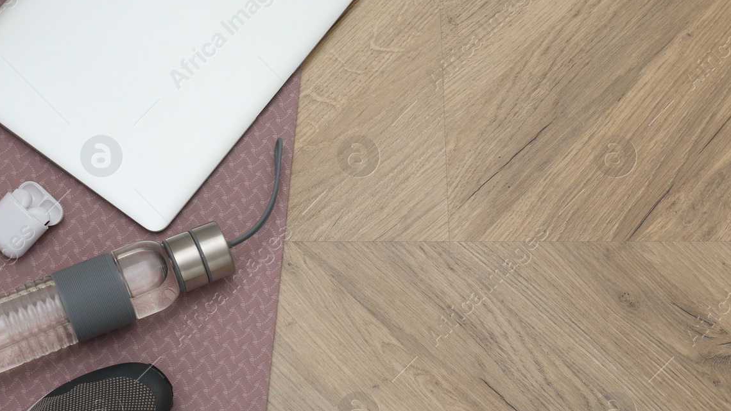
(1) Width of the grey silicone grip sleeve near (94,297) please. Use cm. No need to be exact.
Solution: 6 centimeters
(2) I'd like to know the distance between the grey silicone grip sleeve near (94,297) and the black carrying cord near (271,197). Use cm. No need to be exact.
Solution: 17 centimeters
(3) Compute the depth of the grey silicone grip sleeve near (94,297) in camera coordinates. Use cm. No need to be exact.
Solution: 77 centimeters
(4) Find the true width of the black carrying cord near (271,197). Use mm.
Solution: 6 millimeters
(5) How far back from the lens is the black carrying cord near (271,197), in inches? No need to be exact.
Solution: 33 inches
